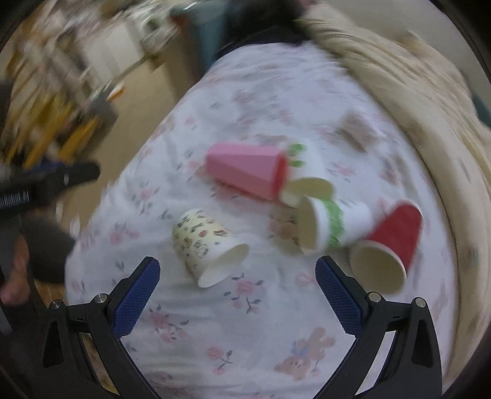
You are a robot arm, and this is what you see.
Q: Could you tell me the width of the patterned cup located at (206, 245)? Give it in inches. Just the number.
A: 2.3
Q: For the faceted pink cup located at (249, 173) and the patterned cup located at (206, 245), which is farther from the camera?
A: faceted pink cup
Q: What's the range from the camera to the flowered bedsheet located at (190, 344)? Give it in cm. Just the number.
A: 18.3
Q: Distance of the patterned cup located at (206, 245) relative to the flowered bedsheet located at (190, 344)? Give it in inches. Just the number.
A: 5.4
